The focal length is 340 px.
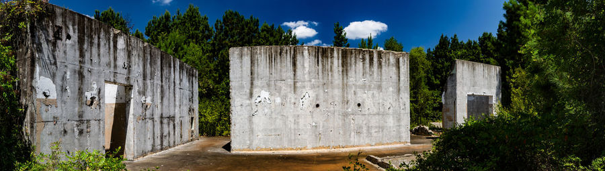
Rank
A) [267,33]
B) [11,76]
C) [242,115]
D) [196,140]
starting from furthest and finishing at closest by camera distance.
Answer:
[267,33] → [196,140] → [242,115] → [11,76]

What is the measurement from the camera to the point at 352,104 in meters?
12.0

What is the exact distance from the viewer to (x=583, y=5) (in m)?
6.17

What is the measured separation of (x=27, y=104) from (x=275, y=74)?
6.67 meters

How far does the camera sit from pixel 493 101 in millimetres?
16078

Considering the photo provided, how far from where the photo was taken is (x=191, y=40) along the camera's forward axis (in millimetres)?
26281

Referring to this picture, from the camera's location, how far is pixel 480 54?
28.1 metres

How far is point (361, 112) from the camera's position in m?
12.2

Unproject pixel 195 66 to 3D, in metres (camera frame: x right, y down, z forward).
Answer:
(-7.43, -1.36, 23.61)

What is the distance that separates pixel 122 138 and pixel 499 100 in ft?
51.9

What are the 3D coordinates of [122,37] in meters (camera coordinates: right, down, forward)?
(-4.84, -1.29, 9.12)

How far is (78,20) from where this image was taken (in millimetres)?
7305

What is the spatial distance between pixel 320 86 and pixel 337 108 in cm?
101

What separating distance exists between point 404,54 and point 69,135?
10894mm

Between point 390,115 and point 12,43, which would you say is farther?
point 390,115

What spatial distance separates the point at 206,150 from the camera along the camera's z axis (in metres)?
12.0

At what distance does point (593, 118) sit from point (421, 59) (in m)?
24.7

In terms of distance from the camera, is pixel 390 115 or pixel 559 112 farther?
pixel 390 115

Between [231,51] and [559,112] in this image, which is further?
[231,51]

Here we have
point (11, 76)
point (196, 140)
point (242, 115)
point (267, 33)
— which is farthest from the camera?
point (267, 33)

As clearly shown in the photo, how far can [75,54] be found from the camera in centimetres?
716

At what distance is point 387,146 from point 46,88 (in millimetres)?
10326

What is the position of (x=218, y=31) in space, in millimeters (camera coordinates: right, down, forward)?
(-6538, -4254, 26438)
